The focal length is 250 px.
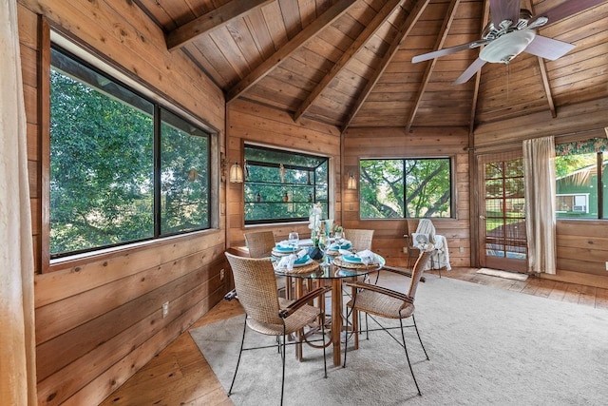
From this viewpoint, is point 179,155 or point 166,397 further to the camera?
point 179,155

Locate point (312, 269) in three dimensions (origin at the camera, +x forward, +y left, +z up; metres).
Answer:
(1.89, -0.06, -0.50)

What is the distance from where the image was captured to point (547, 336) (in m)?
2.31

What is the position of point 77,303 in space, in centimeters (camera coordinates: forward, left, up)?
(144, 130, -58)

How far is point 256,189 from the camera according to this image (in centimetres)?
387

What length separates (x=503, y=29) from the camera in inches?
76.0

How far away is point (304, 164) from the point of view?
4.47 meters

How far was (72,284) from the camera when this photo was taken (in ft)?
4.64

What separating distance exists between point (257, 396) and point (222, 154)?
2.63m

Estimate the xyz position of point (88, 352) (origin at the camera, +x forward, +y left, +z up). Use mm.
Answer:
(1525, 1307, -906)

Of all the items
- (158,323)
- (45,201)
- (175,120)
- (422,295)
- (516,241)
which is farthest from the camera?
(516,241)

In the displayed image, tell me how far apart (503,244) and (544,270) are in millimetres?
659

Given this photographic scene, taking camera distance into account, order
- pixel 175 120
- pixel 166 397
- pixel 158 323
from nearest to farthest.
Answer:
pixel 166 397 → pixel 158 323 → pixel 175 120

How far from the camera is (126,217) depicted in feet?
6.41

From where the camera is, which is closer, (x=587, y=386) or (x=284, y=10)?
(x=587, y=386)

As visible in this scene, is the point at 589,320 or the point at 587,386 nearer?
the point at 587,386

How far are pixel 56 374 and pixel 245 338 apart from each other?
4.36 ft

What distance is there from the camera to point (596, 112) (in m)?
3.59

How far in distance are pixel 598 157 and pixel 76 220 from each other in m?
6.11

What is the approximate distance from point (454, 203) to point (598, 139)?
2.01 meters

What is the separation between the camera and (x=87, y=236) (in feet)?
5.38

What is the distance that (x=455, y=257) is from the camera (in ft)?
15.7

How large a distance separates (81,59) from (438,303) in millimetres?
4013
